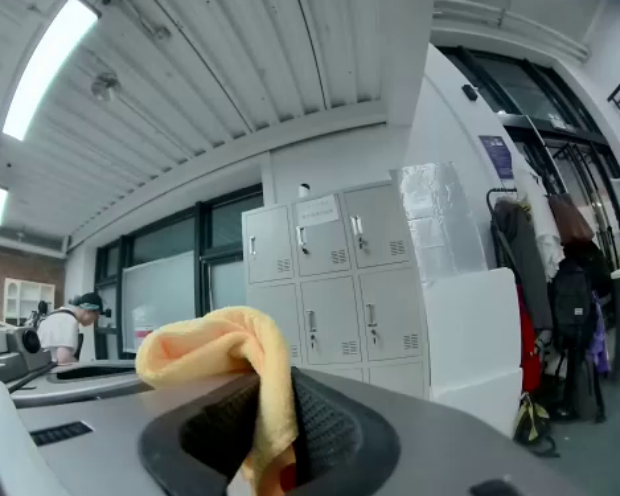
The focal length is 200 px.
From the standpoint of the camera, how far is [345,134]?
1.77m

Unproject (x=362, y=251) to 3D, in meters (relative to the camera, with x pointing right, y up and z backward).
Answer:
(0.268, -0.018, -1.025)

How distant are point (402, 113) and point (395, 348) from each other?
70.23 inches

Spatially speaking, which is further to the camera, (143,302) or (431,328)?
(143,302)

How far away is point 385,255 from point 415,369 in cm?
57.5

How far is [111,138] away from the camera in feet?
4.18

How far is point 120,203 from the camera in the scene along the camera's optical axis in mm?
2185

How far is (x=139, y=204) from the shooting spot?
2.08 m

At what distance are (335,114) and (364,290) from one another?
1594 millimetres

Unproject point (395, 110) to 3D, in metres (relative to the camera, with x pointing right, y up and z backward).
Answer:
(0.747, 1.148, -1.512)

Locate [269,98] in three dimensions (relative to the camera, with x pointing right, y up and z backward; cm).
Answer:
(-30.2, 129.2, -151.1)

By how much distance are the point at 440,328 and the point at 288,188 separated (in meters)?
1.50

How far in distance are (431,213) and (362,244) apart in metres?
0.46

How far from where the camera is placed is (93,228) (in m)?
2.31

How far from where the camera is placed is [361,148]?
1704 mm

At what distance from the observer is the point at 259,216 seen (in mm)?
1192

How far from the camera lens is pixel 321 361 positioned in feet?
3.03

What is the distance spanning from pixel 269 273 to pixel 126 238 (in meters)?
3.25

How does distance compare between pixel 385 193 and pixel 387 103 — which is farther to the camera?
pixel 387 103

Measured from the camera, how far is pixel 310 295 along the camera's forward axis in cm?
101.9

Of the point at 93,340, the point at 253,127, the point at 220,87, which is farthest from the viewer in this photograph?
the point at 93,340

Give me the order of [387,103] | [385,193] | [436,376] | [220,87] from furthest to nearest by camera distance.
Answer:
1. [387,103]
2. [220,87]
3. [385,193]
4. [436,376]

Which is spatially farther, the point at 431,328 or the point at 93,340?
the point at 93,340
